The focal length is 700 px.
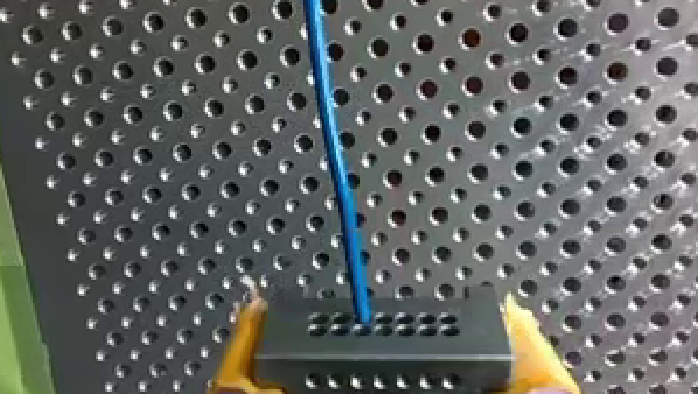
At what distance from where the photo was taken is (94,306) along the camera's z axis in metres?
0.38

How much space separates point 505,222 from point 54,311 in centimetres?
24.4

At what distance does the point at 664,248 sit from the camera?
322mm

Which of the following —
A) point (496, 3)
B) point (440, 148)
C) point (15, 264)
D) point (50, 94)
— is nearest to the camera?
point (496, 3)

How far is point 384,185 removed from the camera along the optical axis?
0.33 m

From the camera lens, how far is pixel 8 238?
0.37 m

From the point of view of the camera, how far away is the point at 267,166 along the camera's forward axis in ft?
1.11

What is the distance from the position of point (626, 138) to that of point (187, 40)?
0.20 meters

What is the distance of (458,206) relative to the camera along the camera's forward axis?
0.33 meters

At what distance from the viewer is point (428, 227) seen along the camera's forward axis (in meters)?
0.34

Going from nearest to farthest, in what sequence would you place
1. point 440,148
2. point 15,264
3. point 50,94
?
1. point 440,148
2. point 50,94
3. point 15,264

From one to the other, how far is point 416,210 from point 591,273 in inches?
3.50

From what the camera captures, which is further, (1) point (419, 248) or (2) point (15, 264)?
(2) point (15, 264)

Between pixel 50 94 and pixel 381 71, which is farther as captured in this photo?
pixel 50 94

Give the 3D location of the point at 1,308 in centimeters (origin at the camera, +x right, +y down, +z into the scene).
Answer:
(-18.9, 6.1, 39.0)

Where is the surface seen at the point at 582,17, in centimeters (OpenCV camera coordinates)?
(9.8, -7.5, 29.5)

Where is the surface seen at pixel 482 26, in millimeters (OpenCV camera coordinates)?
(57, -73, 303)

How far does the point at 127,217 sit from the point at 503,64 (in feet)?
0.65

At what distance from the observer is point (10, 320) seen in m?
0.39

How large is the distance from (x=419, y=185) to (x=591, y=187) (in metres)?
0.08

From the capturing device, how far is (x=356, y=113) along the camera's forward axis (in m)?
0.32

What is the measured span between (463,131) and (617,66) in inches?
2.79

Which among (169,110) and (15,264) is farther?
(15,264)
